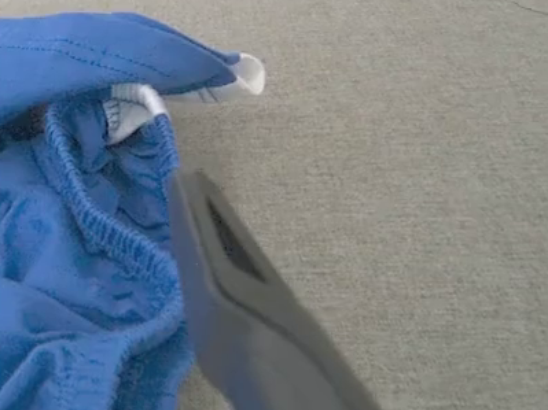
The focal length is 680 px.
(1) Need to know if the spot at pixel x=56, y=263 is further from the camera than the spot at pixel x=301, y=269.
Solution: no
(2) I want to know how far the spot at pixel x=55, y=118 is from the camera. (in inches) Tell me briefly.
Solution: The camera is 8.8 in from the spot at pixel x=55, y=118.
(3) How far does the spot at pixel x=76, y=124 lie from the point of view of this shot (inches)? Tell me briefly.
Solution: I'd estimate 9.1 in.
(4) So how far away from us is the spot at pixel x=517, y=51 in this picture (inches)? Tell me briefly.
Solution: The camera is 13.8 in from the spot at pixel x=517, y=51.
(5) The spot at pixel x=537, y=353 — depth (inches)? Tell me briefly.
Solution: I'd say 9.1 in.
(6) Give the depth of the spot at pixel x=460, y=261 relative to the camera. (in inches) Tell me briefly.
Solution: It's about 10.0 in away.
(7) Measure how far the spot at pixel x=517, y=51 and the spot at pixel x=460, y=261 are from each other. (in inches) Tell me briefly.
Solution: Around 5.5 in.
